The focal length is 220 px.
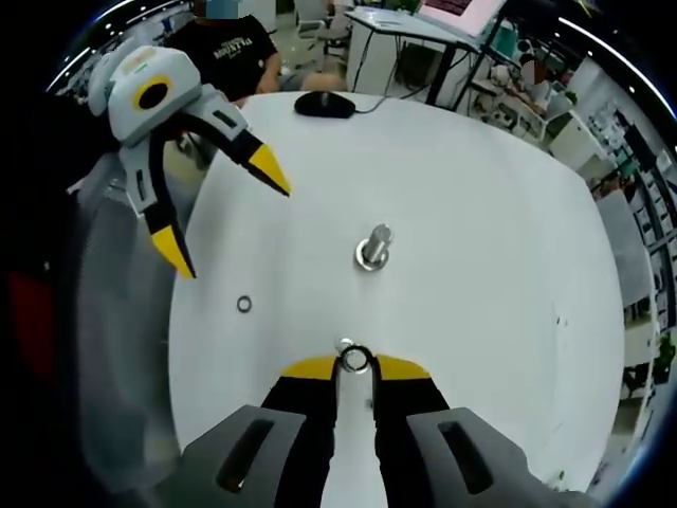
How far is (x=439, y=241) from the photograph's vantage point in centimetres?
27.1

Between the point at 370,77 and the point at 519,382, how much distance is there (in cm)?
216.8

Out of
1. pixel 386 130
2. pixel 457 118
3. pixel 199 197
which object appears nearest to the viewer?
pixel 199 197

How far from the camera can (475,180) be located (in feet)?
1.053

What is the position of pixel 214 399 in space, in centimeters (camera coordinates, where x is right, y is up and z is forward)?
(-14.7, -15.5, 18.2)

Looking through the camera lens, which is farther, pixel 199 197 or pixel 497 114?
pixel 497 114

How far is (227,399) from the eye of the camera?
18.4cm

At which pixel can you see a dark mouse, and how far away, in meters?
(325, 103), 0.324 meters

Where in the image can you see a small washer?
[354, 361]

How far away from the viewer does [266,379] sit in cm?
19.9

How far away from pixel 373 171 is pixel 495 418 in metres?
0.388

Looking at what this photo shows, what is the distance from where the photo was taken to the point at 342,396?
20.0 centimetres

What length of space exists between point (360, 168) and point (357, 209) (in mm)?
70

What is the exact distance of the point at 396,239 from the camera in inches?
10.47

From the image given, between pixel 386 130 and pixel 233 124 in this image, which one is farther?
pixel 386 130

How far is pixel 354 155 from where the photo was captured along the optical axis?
12.20 inches

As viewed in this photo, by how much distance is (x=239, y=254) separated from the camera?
242mm

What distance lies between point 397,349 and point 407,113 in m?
0.420

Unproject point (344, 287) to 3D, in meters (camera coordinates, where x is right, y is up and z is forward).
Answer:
(-0.002, -0.030, 0.240)
